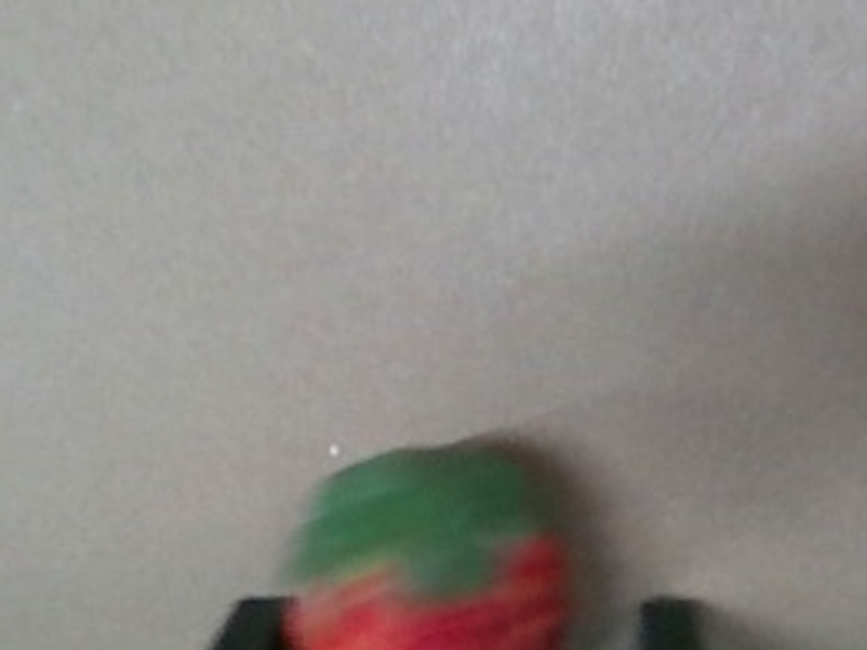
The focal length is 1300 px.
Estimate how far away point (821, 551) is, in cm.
15.3
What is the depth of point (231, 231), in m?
0.173
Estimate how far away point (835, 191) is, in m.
0.148
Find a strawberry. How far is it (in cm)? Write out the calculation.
Position in the image: (431, 565)
Edge pixels: (295, 574), (566, 614)
Size in pixels = √((566 − 295)² + (614 − 574)²) = 274 px
Physical size ≈ 3.1 cm
Distance = focal length × physical size ÷ size in pixels = 1300 × 3.1 ÷ 274 = 14.7 cm
